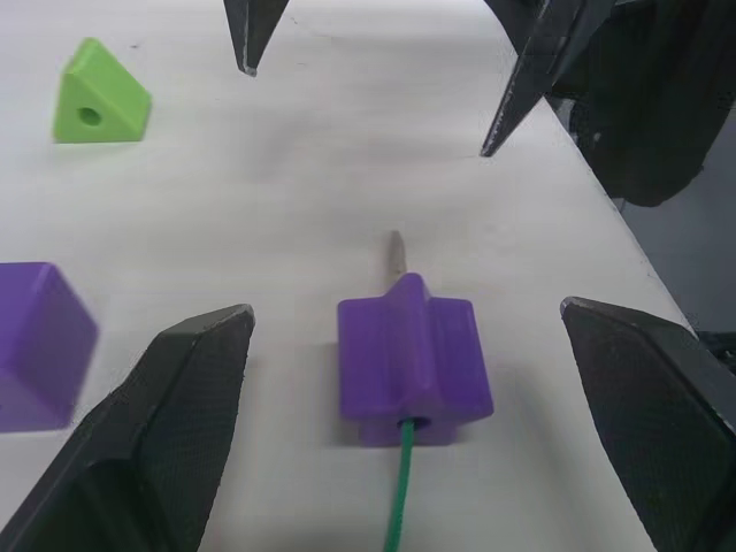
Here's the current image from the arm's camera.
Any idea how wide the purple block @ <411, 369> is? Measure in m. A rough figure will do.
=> The purple block @ <411, 369>: about 0.03 m.
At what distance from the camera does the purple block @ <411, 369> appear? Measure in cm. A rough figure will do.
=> Close to 9 cm.
